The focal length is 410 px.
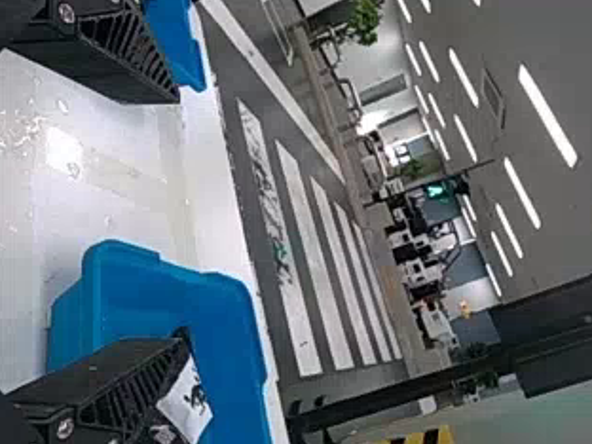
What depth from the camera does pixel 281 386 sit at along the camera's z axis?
2343 millimetres

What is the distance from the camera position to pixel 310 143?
571.0 centimetres

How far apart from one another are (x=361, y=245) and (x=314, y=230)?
2471 millimetres

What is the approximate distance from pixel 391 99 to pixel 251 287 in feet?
25.815

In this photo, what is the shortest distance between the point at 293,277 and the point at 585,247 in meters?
3.632

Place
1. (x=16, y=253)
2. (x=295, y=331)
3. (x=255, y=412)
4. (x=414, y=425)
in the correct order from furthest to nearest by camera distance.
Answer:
(x=295, y=331) → (x=414, y=425) → (x=255, y=412) → (x=16, y=253)

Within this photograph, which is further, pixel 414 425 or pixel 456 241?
pixel 456 241

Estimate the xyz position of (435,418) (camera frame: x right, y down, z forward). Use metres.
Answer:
(0.835, 1.176, 2.400)

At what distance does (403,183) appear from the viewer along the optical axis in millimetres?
7998

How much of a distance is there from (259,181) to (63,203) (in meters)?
2.822

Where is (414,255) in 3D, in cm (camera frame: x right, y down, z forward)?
(274.7, 76.7, 933.3)

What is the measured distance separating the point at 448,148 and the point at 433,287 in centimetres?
361.2

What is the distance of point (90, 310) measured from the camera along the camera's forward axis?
0.300 meters

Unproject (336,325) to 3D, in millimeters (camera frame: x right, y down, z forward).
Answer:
(377, 939, 3733)

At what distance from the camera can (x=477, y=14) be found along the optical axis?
5099 millimetres

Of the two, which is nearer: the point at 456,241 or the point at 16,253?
the point at 16,253

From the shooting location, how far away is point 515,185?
20.072 ft

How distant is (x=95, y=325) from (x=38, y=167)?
19.2 cm

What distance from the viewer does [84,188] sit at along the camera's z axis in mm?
446

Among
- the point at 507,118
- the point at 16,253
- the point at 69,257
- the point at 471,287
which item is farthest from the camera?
the point at 471,287

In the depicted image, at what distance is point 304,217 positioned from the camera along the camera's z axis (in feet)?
13.336

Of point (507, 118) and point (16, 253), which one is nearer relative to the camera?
point (16, 253)

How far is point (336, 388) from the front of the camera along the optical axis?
3148 millimetres
